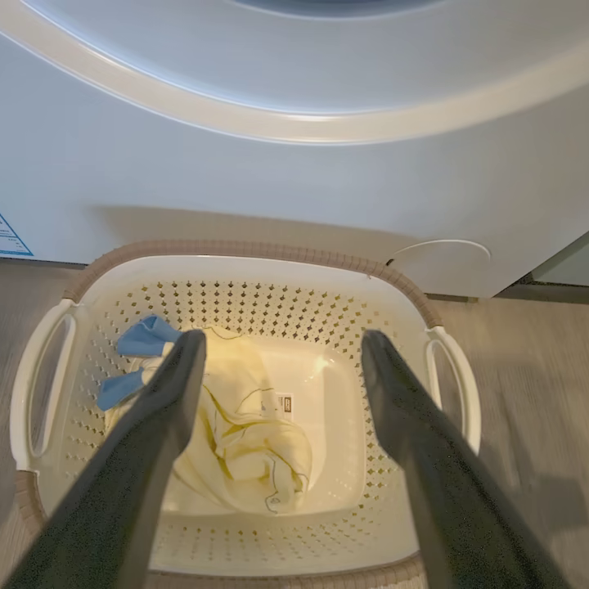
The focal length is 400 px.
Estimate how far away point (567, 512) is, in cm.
41.0
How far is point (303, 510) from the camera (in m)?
0.342
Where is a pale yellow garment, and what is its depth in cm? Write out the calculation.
Pixel: (245, 460)
Endpoints: (233, 509), (264, 368)
Apparent size = √((264 - 233)² + (509 - 368)²) = 144 px
True size ≈ 13.0 cm
Distance = focal length · true size / apparent size = 400 · 13.0 / 144 = 36.1 cm
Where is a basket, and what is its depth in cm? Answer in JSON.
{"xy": [300, 297], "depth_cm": 37.0}
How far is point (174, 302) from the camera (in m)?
0.374
